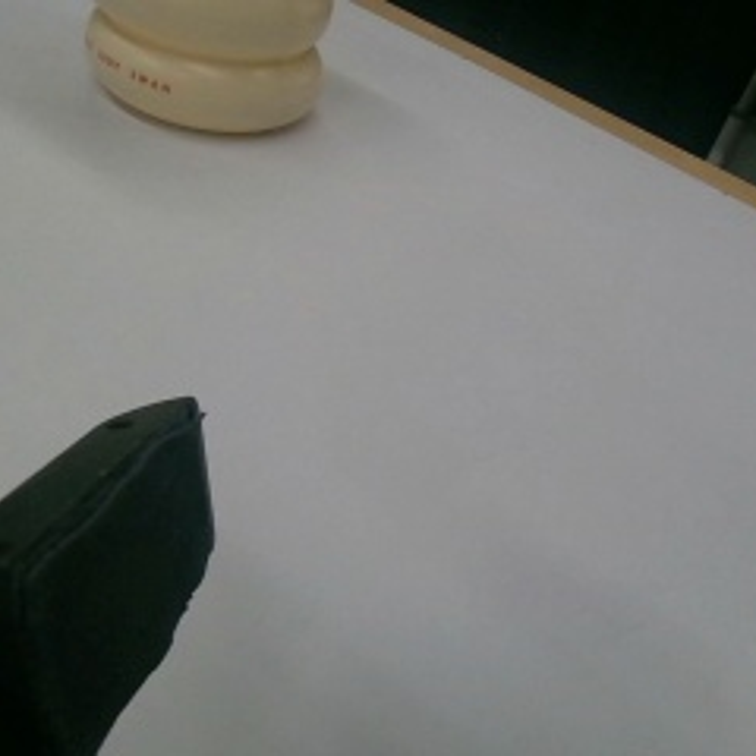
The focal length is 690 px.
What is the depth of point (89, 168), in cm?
26.4
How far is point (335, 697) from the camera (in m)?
0.15
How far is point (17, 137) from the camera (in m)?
0.27
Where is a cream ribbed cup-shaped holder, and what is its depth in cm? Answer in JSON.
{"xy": [209, 64], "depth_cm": 28.3}
